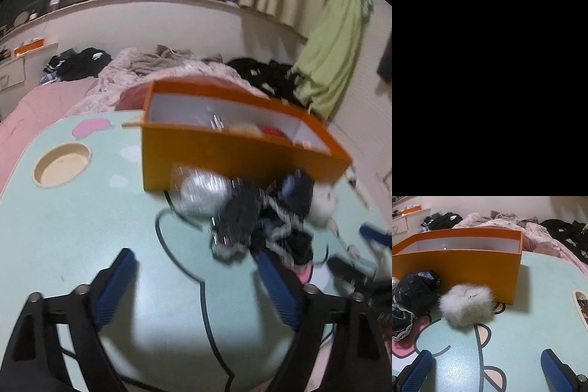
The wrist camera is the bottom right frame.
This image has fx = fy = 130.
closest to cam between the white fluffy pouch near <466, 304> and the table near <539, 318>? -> The white fluffy pouch
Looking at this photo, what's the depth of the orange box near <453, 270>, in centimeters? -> Approx. 13.6 cm
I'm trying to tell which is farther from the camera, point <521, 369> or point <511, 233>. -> Point <511, 233>
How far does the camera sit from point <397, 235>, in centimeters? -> Approx. 104.0 cm
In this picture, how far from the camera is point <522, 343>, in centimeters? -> Approx. 11.5 cm
